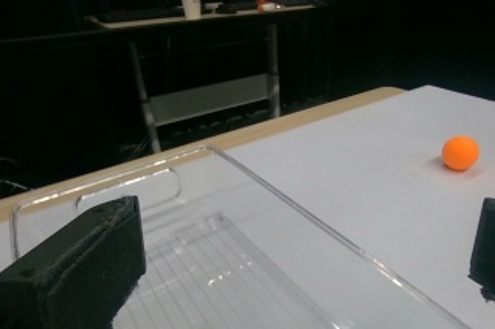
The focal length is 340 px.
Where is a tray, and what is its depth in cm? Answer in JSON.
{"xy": [263, 297], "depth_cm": 26.1}
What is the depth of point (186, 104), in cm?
176.7
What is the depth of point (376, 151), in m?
0.46
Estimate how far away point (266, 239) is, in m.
0.32
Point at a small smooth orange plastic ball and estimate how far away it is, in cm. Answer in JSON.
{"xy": [461, 151], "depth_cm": 39.2}
